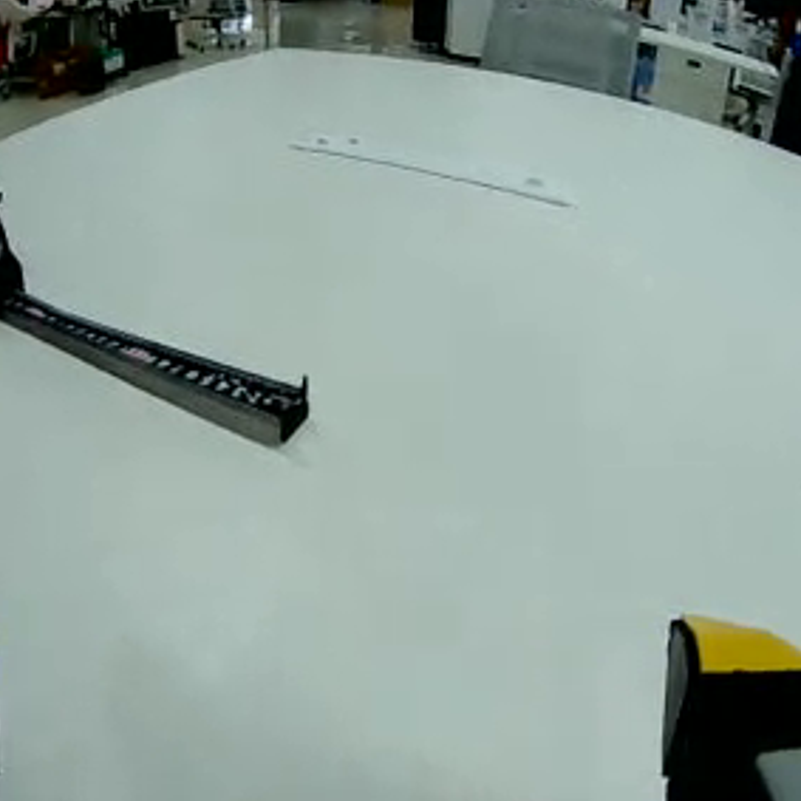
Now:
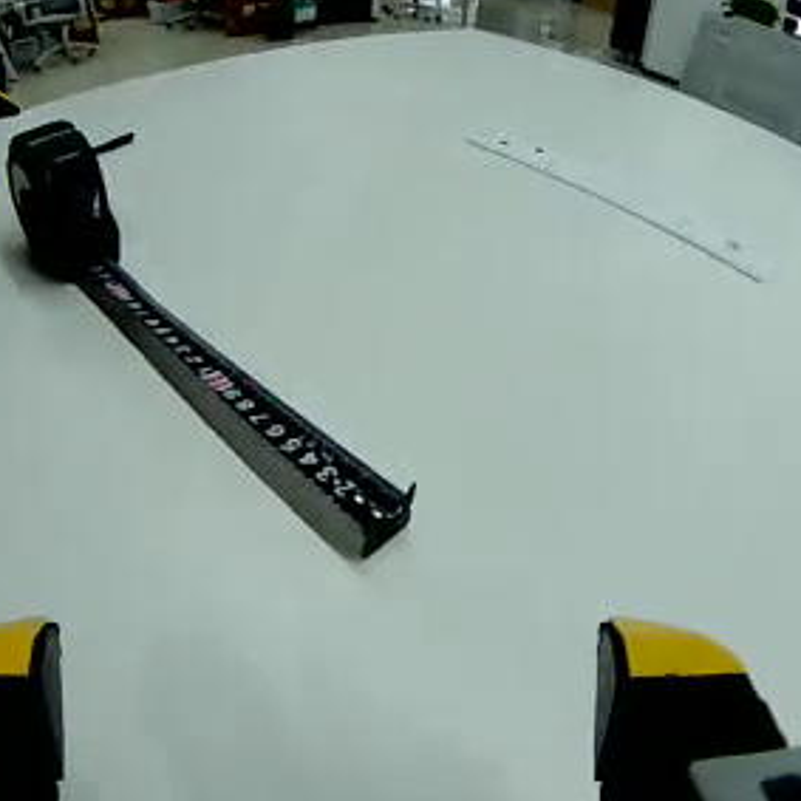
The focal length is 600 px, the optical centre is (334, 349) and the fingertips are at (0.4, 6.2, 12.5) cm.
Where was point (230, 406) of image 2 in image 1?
[153, 368]
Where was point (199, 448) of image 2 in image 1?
[135, 409]
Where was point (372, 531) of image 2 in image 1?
[285, 421]
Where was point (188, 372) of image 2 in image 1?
[111, 356]
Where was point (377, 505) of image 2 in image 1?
[282, 400]
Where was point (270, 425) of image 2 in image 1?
[187, 372]
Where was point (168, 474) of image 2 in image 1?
[116, 429]
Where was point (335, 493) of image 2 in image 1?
[250, 403]
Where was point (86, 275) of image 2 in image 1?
[2, 307]
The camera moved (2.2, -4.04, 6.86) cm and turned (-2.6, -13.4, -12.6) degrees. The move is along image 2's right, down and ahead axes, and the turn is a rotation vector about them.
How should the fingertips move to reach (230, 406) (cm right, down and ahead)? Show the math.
In image 1: (153, 368)
Lens distortion: small
Corrected for the turn = (153, 368) rotated by (2.6, 13.4, 12.6) degrees = (300, 317)
Shift in y = 317 - 406 = -89 px
Pixels from centre = 317 - 349 = -32 px
Depth = (focal length * move down - pixels from centre * move ahead) / shift = (600 * (-4.04) - (-32) * 6.86) / (-89) = (-2424 - (-219.52)) / (-89) = -2204.48 / (-89) = 24.8 cm
Right of the camera = (x - centre x) * depth / focal length = (230 - 334) * 24.8 / 600 = -4.3 cm
Down from the camera = (y - centre y) * depth / focal length = (406 - 349) * 24.8 / 600 = 2.4 cm
Offset = (right, down, depth) - fingertips = (-4.3, 2.4, 24.8) - (0.4, 6.2, 12.5) = (-4.7, -3.8, 12.3) cm
Would closing now pinch that exact spot? no
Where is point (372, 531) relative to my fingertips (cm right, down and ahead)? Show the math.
In image 1: (285, 421)
Lens distortion: small
Corrected for the turn = (285, 421) rotated by (2.6, 13.4, 12.6) degrees = (413, 397)
Shift in y = 397 - 531 = -134 px
Pixels from centre = 397 - 349 = 48 px
Depth = (focal length * move down - pixels from centre * move ahead) / shift = (600 * (-4.04) - 48 * 6.86) / (-134) = (-2424 - 329.28) / (-134) = -2753.28 / (-134) = 20.5 cm
Right of the camera ~ 1.4 cm
Down from the camera ~ 6.4 cm
Offset = (right, down, depth) - fingertips = (1.4, 6.4, 20.5) - (0.4, 6.2, 12.5) = (1.0, 0.2, 8.0) cm
Would closing now pinch that exact spot? no
